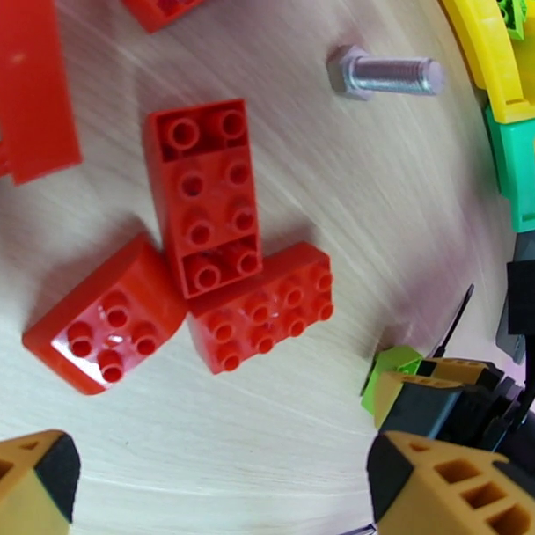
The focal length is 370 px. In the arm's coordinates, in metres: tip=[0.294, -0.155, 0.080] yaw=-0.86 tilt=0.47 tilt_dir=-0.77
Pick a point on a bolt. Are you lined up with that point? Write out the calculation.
Bolt: at (357, 75)
Where the gripper would land: (163, 357)
Offset right in the image ≈ 0.089 m
Offset up in the image ≈ 0.102 m
Image right, in the arm's axes = (cos(yaw), sin(yaw)) = (cos(-0.86), sin(-0.86)) = (0.652, -0.758)
Image up, in the arm's axes = (-sin(yaw), cos(yaw)) = (0.758, 0.652)
Move = offset right × image right + offset up × image up = 0.089 × (0.652, -0.758) + 0.102 × (0.758, 0.652) = (0.135, -0.001) m
New position = tip + move = (0.294, -0.155) + (0.135, -0.001) = (0.429, -0.156) m
Distance to move = √(0.135² + (-0.001)²) = 0.135 m
Lined up (within 0.02 m)? 0.135 ≥ 0.02, so no
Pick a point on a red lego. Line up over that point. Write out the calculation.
Red lego: at (15, 48)
Where the gripper would land: (163, 357)
Offset right in the image ≈ -0.038 m
Offset up in the image ≈ 0.104 m
Image right, in the arm's axes = (cos(yaw), sin(yaw)) = (cos(-0.86), sin(-0.86)) = (0.652, -0.758)
Image up, in the arm's axes = (-sin(yaw), cos(yaw)) = (0.758, 0.652)
Move = offset right × image right + offset up × image up = -0.038 × (0.652, -0.758) + 0.104 × (0.758, 0.652) = (0.054, 0.097) m
New position = tip + move = (0.294, -0.155) + (0.054, 0.097) = (0.348, -0.058) m
Distance to move = √(0.054² + 0.097²) = 0.111 m
Lined up already (within 0.02 m)? 0.111 ≥ 0.02, so no
